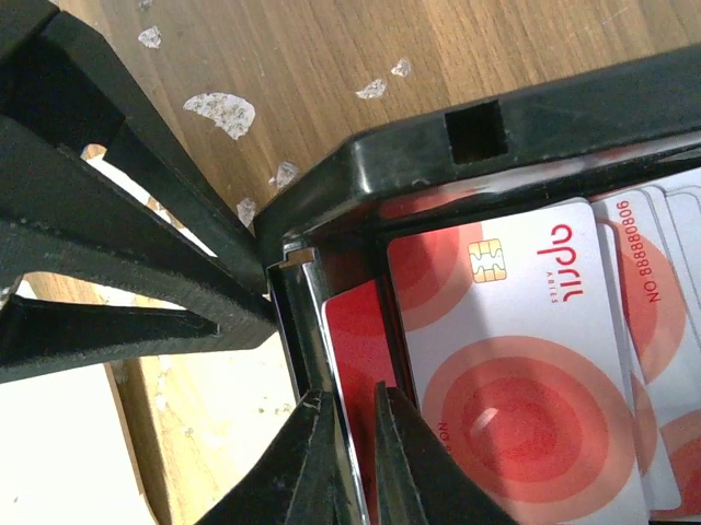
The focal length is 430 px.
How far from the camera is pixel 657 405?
107 millimetres

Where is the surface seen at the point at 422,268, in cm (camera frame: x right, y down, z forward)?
(2.0, 0.1, 12.0)

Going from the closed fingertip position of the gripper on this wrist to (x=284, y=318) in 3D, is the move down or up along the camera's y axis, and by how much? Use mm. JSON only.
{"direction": "up", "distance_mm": 19}

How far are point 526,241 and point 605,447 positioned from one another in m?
0.057

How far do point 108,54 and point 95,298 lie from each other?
0.336ft

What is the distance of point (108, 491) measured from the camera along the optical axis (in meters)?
0.172

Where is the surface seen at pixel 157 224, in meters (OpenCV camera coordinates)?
(-0.040, -0.008, 0.087)

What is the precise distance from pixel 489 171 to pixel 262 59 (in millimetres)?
114

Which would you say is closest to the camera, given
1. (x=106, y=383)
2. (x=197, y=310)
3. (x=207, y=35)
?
(x=197, y=310)

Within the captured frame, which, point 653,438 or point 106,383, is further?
point 106,383

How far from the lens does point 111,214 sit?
0.077m

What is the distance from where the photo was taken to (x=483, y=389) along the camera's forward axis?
0.119 meters

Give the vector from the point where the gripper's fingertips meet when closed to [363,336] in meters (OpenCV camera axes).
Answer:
(0.002, -0.016, 0.007)

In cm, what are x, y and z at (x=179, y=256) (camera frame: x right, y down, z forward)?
(-3.6, -0.2, 8.9)

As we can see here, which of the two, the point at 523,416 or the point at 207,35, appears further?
the point at 207,35

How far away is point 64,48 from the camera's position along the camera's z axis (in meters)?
0.084

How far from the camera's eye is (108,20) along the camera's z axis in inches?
6.09

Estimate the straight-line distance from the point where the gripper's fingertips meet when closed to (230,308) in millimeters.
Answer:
38

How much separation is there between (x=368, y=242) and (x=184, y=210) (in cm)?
4.9

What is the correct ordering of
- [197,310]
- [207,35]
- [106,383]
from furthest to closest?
[106,383]
[207,35]
[197,310]

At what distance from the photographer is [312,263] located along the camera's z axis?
92mm

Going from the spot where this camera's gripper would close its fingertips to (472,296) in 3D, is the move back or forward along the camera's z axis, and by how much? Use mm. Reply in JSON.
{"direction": "forward", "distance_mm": 21}

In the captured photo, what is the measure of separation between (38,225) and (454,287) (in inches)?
3.67

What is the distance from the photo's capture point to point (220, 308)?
10.2 centimetres

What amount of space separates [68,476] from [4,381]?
0.361 ft

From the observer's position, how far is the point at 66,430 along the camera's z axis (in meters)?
0.174

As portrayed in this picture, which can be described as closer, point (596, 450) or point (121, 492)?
point (596, 450)
